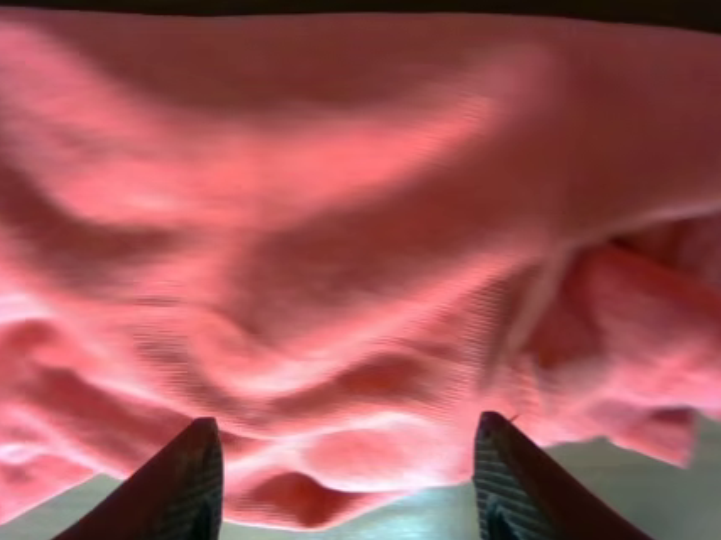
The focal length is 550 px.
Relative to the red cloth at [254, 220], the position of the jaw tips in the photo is lower.
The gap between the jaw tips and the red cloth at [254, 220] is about 4.5cm.
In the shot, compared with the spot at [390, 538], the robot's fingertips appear higher.
